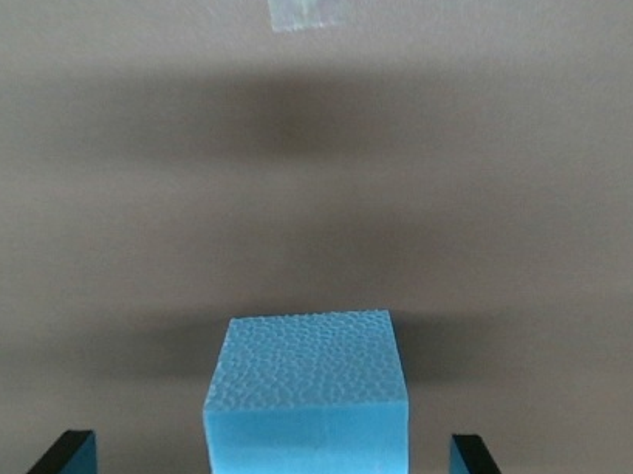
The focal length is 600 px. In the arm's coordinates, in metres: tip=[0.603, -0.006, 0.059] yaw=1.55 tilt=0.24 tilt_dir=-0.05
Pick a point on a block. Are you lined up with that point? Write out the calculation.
Block: at (311, 437)
Spot straight below the gripper: (278, 413)
Gap right in the picture ≈ 0.010 m
Gap up in the picture ≈ -0.008 m
Picture right, in the arm's axes = (cos(yaw), sin(yaw)) = (cos(1.55), sin(1.55)) = (0.021, 1.000)
Picture up, in the arm's axes = (-sin(yaw), cos(yaw)) = (-1.000, 0.021)
Move = gap right · picture right + gap up · picture up = 0.010 · (0.021, 1.000) + (-0.008) · (-1.000, 0.021) = (0.008, 0.010) m
Goal = tip + move = (0.603, -0.006) + (0.008, 0.010) = (0.611, 0.004) m
Distance to move = √(0.008² + 0.010²) = 0.013 m
Lined up (within 0.02 m)? 0.013 < 0.02, so yes
